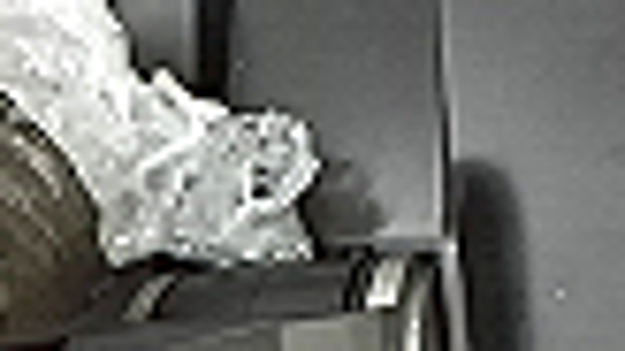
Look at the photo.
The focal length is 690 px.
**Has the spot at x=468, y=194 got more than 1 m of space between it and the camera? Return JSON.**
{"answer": false}

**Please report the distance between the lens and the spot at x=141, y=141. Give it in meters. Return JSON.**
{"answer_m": 0.403}

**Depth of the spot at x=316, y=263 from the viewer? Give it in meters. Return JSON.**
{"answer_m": 0.375}

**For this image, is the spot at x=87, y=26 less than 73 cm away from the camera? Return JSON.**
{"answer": true}

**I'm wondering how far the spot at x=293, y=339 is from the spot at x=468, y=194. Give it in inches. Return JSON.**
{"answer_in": 6.7}

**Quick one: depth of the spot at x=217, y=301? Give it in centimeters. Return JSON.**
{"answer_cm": 37.5}

